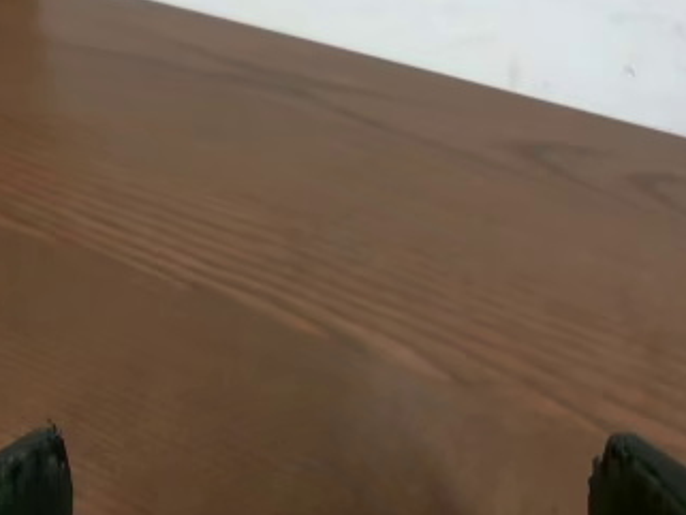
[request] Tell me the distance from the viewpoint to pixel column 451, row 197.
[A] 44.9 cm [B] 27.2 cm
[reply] A
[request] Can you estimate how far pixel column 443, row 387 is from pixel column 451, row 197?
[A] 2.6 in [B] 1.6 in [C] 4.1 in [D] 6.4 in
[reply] D
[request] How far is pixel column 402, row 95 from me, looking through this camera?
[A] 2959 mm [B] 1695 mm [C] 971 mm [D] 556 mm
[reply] D
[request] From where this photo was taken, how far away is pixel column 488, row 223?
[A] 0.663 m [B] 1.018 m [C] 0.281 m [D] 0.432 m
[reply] D
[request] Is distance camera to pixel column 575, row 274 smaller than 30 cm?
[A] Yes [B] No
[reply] B
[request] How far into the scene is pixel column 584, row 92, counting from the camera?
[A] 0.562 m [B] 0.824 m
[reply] A
